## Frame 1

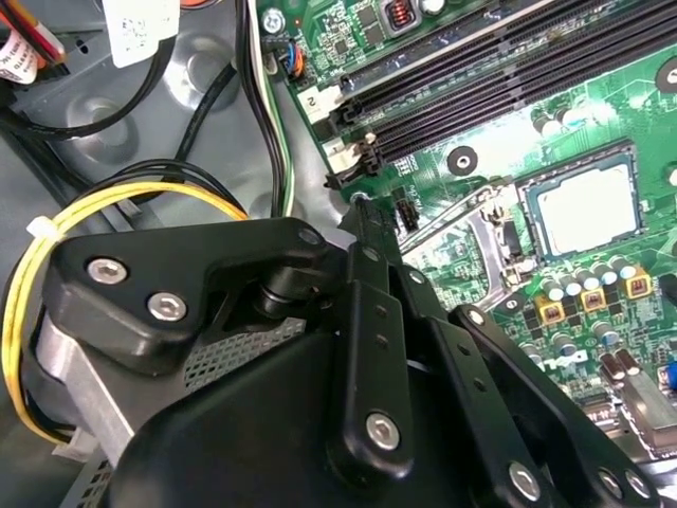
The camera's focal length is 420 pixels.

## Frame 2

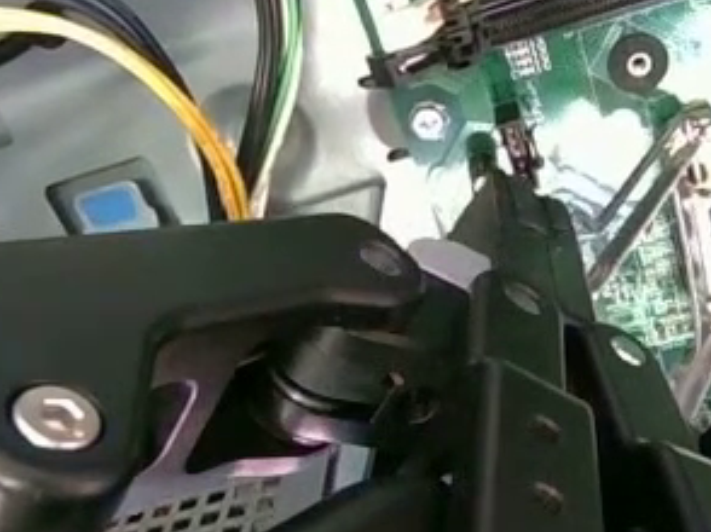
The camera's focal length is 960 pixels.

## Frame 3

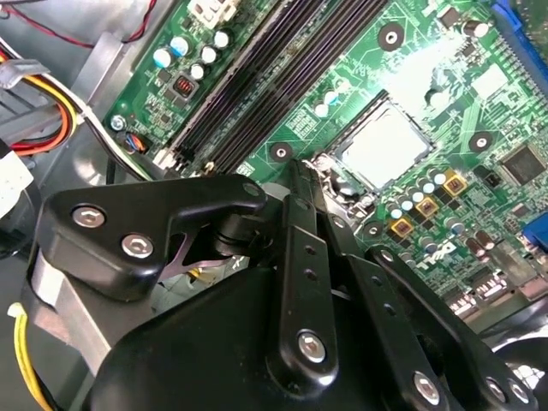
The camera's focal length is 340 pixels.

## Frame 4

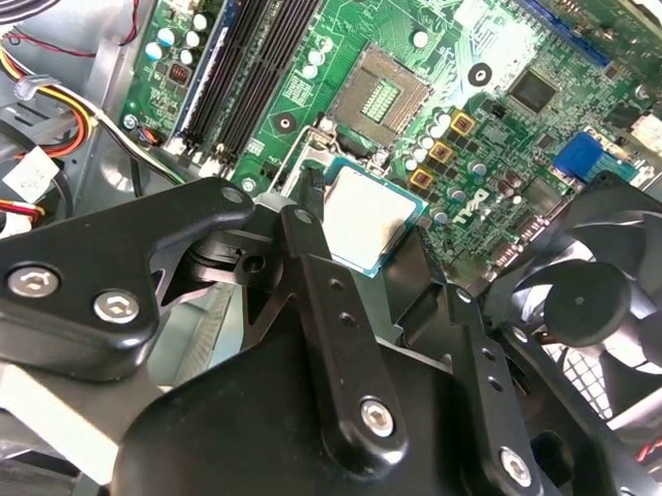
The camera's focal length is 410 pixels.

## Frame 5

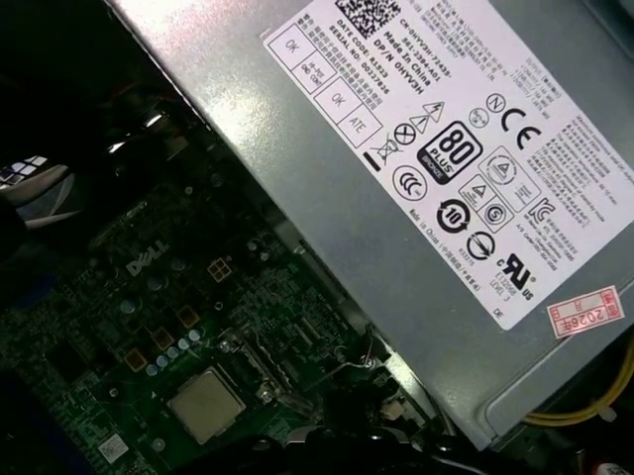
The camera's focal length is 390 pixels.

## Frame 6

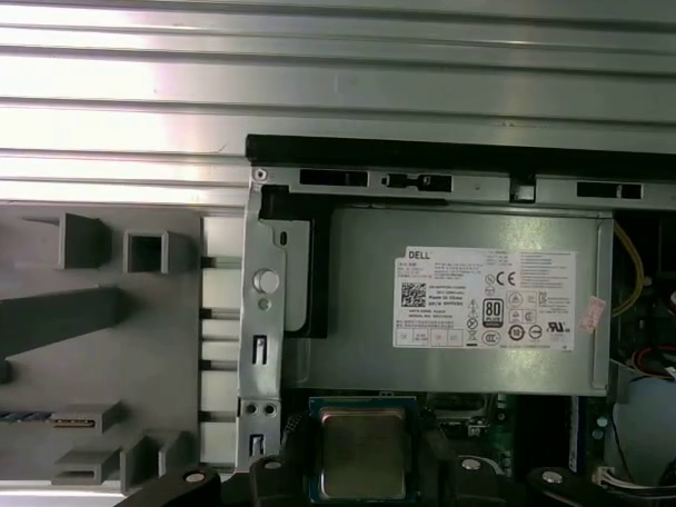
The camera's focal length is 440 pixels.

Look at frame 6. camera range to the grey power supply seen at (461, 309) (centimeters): 18.5
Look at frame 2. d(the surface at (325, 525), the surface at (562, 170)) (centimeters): 13.6
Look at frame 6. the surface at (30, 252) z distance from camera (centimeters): 33.0
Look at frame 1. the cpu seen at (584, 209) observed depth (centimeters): 16.3
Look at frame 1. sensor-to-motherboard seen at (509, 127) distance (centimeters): 15.6
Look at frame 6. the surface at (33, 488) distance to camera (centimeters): 33.0
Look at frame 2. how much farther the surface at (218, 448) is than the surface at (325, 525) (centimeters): 3.2
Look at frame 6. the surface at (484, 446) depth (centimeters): 32.6
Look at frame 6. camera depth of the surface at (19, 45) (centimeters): 34.0
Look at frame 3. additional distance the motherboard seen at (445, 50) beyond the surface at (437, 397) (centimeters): 9.3
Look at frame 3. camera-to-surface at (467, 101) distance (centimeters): 16.9
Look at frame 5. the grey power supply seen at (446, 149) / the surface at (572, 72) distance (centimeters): 3.2
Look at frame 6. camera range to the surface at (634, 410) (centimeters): 34.1
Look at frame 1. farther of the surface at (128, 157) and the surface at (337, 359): surface at (128, 157)
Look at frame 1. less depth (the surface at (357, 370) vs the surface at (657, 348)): surface at (357, 370)
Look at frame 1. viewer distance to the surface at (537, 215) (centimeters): 16.8
